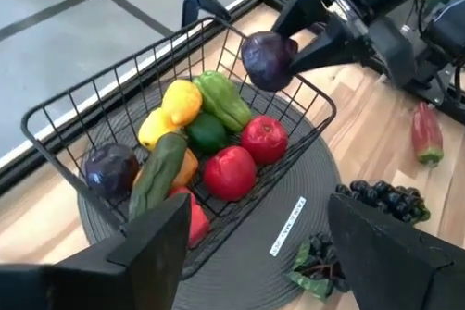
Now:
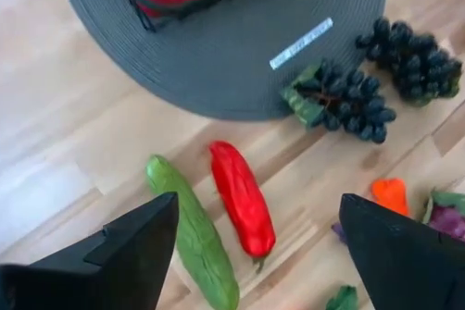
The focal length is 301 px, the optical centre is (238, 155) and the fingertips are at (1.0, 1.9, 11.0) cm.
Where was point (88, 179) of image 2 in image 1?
out of view
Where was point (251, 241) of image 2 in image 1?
out of view
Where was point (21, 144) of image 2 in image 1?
out of view
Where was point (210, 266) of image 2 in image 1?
out of view
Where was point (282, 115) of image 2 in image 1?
[297, 293]
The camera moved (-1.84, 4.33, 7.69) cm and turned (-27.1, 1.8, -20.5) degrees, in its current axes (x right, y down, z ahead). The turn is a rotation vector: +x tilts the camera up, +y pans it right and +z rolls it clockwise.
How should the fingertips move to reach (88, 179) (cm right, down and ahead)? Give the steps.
Same point in image 1: out of view, so can't triangulate
Depth by eye ≈ 27.2 cm
Right of the camera = (x - centre x) × depth / focal length = (88 - 238) × 27.2 / 301 = -13.6 cm
Down from the camera = (y - centre y) × depth / focal length = (179 - 155) × 27.2 / 301 = 2.2 cm
From the fingertips = (right, down, depth) - fingertips = (-13.6, 2.2, 27.2) - (1.0, 1.9, 11.0) = (-14.6, 0.3, 16.2) cm
Would the fingertips close on that exact spot? no
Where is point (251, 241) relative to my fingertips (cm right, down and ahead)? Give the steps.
Same point in image 1: out of view, so can't triangulate
Depth by eye ≈ 29.5 cm
Right of the camera = (x - centre x) × depth / focal length = (251 - 238) × 29.5 / 301 = 1.3 cm
Down from the camera = (y - centre y) × depth / focal length = (241 - 155) × 29.5 / 301 = 8.4 cm
From the fingertips = (right, down, depth) - fingertips = (1.3, 8.4, 29.5) - (1.0, 1.9, 11.0) = (0.3, 6.5, 18.5) cm
Would the fingertips close on that exact spot? no
